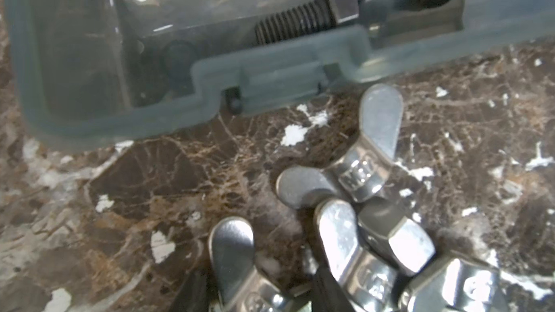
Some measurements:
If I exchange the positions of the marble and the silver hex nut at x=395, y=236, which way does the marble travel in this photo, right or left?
right
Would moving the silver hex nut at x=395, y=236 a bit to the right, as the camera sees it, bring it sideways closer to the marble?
no
